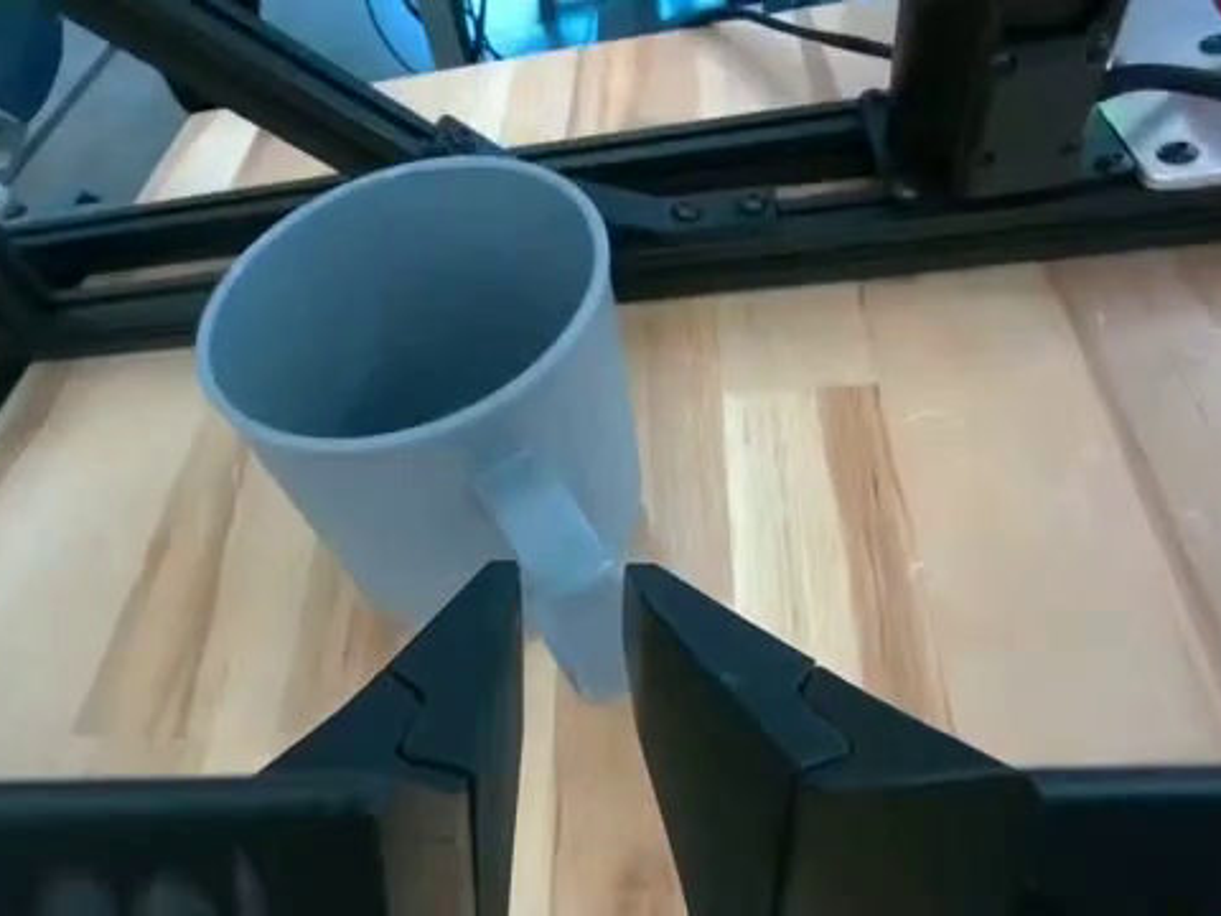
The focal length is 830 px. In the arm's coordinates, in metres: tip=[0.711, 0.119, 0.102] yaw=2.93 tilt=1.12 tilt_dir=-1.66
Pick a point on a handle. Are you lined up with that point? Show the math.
Handle: pixel (571, 563)
Going straight down, the gripper lands at: (666, 828)
Gap right in the picture: about -0.006 m
Gap up in the picture: about 0.020 m
Picture right, in the arm's axes = (cos(yaw), sin(yaw)) = (cos(2.93), sin(2.93)) = (-0.978, 0.210)
Picture up, in the arm's axes = (-sin(yaw), cos(yaw)) = (-0.210, -0.978)
Move = gap right * picture right + gap up * picture up = -0.006 * (-0.978, 0.210) + 0.020 * (-0.210, -0.978) = (0.002, -0.021) m
New position = tip + move = (0.711, 0.119) + (0.002, -0.021) = (0.713, 0.098) m
Distance to move = sqrt(0.002^2 + (-0.021)^2) = 0.021 m
Lined up (within 0.02 m)? 0.021 >= 0.02, so no
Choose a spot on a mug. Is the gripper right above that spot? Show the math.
Mug: pixel (410, 347)
Going straight down, the gripper lands at: (666, 828)
Gap right in the picture: about -0.047 m
Gap up in the picture: about 0.105 m
Picture right, in the arm's axes = (cos(yaw), sin(yaw)) = (cos(2.93), sin(2.93)) = (-0.978, 0.210)
Picture up, in the arm's axes = (-sin(yaw), cos(yaw)) = (-0.210, -0.978)
Move = gap right * picture right + gap up * picture up = -0.047 * (-0.978, 0.210) + 0.105 * (-0.210, -0.978) = (0.024, -0.113) m
New position = tip + move = (0.711, 0.119) + (0.024, -0.113) = (0.735, 0.006) m
Distance to move = sqrt(0.024^2 + (-0.113)^2) = 0.116 m
Lined up (within 0.02 m)? 0.116 >= 0.02, so no
